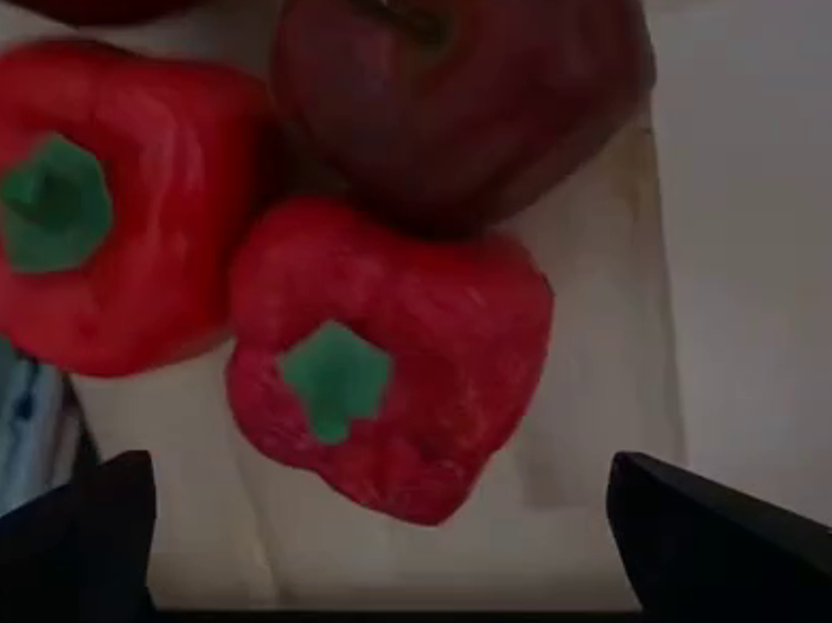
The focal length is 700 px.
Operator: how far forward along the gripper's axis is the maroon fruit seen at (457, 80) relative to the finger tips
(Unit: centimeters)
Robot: 1.6
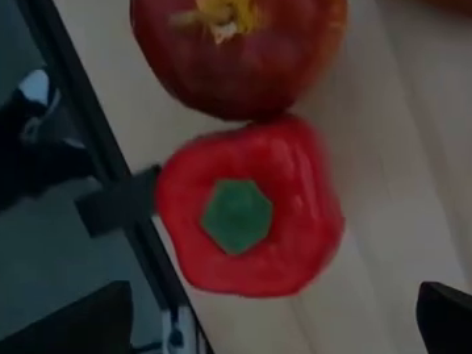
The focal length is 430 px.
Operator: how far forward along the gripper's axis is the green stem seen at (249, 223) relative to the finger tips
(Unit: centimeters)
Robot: 4.6
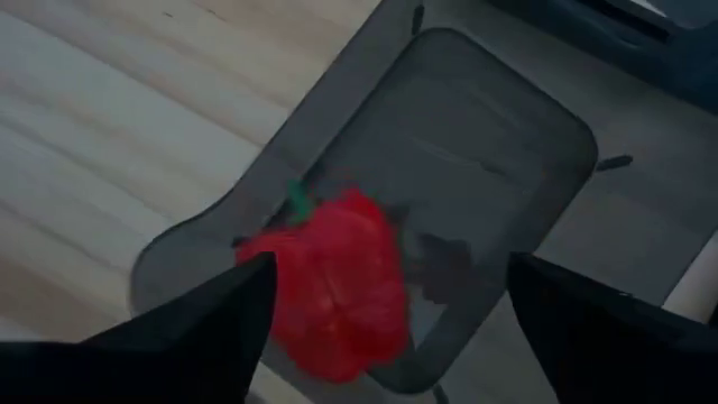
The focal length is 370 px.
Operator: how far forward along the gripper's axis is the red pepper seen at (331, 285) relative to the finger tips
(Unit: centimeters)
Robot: 1.4
